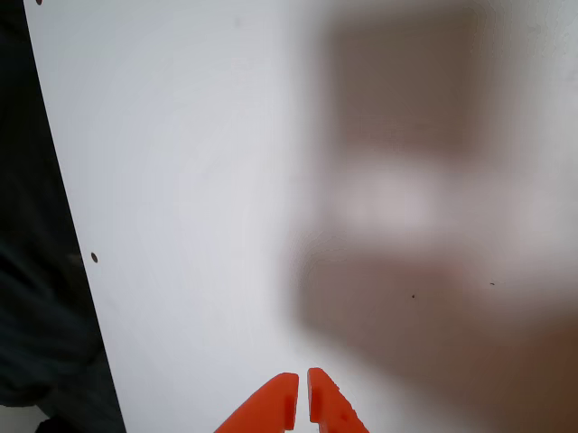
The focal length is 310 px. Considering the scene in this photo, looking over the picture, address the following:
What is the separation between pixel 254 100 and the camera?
10.5 cm

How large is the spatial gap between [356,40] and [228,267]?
10.1 centimetres

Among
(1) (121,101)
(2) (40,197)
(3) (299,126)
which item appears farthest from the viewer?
(2) (40,197)

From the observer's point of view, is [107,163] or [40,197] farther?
[40,197]

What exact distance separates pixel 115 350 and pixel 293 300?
0.205 meters

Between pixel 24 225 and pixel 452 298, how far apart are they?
0.363 m

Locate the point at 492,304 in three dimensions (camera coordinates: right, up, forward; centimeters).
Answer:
(5.7, -2.3, 8.8)

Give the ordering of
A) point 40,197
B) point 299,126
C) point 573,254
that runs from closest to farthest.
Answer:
point 573,254
point 299,126
point 40,197

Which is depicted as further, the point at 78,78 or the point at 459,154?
the point at 78,78

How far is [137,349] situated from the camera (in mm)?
229

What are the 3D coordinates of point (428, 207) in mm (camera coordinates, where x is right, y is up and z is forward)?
(40, 4, 88)

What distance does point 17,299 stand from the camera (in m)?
0.332

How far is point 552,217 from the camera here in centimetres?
7.4

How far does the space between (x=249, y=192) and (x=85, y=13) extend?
0.356 ft

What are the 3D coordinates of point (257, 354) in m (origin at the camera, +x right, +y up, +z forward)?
(-0.014, -0.065, 0.153)

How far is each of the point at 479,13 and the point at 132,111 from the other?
0.432ft

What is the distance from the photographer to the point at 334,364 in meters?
0.128

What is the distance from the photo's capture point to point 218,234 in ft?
0.451

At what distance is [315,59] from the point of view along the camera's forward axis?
0.091m

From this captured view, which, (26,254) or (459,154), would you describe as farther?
(26,254)

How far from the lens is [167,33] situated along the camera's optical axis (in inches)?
4.50

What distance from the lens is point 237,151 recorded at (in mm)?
116

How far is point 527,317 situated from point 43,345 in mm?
492
